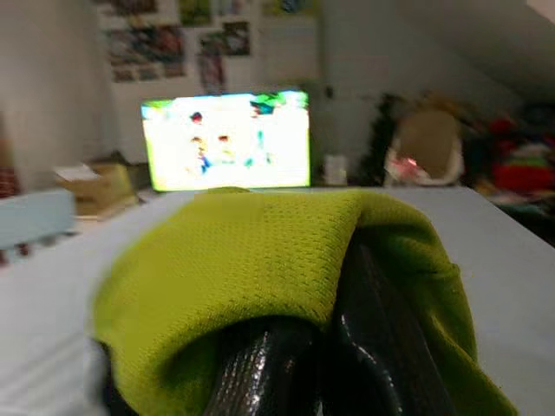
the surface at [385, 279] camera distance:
6.6 cm
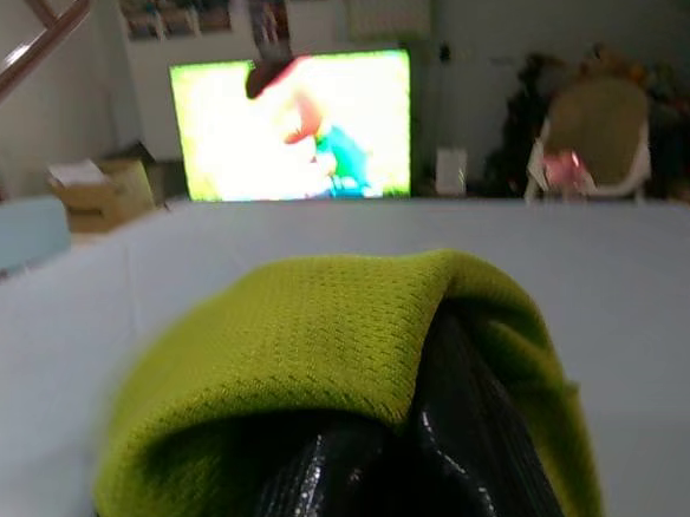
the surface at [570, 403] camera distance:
10.5 cm
